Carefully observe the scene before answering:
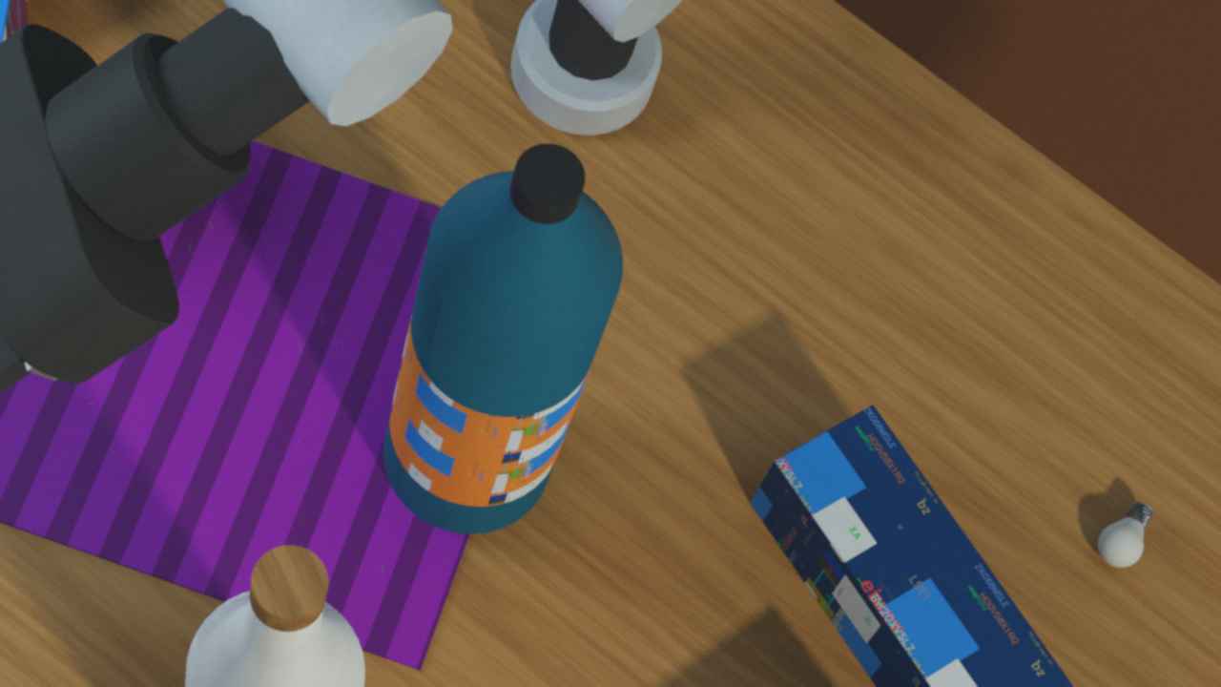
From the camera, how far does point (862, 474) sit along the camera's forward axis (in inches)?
54.07

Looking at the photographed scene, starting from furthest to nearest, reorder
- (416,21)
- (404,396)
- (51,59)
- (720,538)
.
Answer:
(720,538)
(404,396)
(51,59)
(416,21)

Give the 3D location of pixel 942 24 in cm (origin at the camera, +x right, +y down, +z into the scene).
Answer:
(30.1, -28.9, 244.4)

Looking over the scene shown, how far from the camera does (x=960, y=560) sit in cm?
136.2

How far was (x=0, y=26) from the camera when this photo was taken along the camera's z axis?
128.1cm

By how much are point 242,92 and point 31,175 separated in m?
0.094

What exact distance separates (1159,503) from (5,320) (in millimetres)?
684

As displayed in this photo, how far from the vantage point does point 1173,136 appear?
2.433 metres

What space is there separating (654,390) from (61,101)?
471 mm

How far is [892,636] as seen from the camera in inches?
52.93

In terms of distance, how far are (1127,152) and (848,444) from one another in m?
1.117

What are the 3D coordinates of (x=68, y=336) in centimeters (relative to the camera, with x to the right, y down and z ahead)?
(-20.9, -0.3, 104.1)

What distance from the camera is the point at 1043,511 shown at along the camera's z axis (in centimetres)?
144.9

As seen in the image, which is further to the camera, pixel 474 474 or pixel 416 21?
pixel 474 474

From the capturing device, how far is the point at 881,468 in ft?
4.516

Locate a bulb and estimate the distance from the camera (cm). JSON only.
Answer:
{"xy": [1126, 537], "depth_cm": 142.4}

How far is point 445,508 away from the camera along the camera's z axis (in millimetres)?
1362

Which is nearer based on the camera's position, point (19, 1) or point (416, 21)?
point (416, 21)
